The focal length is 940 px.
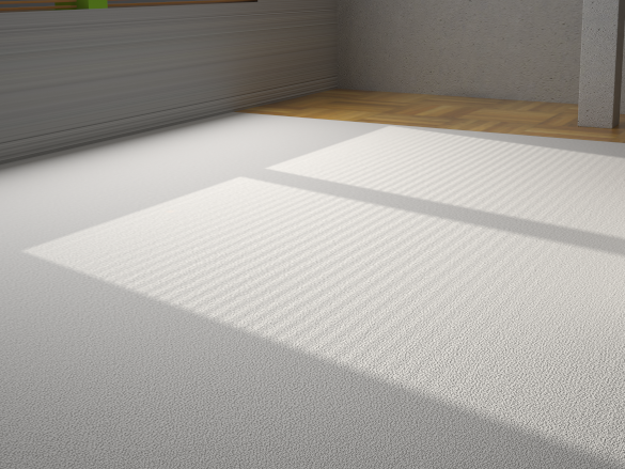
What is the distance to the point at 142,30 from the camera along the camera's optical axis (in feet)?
16.5

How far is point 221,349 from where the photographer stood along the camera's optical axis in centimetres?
222

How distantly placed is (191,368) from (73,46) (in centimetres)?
289

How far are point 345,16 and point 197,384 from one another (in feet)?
17.0

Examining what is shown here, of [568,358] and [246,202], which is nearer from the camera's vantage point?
[568,358]

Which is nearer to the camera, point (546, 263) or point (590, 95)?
point (546, 263)

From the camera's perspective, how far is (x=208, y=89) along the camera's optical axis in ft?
18.4

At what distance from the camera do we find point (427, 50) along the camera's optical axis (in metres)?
6.60

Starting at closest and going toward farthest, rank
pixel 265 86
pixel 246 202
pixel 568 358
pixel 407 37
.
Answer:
pixel 568 358, pixel 246 202, pixel 265 86, pixel 407 37

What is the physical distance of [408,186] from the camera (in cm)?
382

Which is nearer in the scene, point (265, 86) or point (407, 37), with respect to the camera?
point (265, 86)

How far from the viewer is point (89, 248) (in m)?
3.03

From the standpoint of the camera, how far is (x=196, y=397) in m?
1.98

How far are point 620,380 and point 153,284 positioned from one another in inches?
51.1

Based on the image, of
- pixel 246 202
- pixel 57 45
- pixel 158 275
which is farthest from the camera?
pixel 57 45

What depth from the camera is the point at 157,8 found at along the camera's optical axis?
16.7ft

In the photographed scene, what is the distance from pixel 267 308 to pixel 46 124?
2.44 m

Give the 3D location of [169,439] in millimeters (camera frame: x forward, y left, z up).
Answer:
(1813, 261, -376)

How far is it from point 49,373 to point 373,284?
0.91 metres

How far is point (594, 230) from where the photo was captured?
3.14 metres

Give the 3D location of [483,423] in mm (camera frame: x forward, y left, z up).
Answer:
(1832, -330, -363)

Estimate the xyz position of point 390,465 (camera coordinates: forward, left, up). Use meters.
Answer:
(1.69, -0.14, -0.40)

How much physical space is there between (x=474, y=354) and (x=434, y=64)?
4.71 meters
